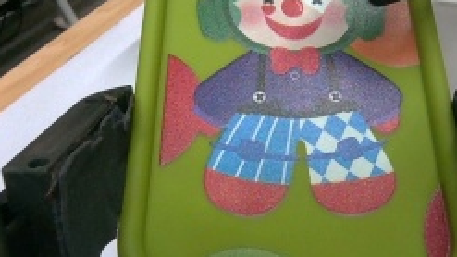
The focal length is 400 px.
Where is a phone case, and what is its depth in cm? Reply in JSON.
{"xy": [298, 215], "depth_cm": 8.1}
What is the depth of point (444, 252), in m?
0.079
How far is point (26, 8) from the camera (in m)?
2.064
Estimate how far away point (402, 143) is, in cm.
8.6
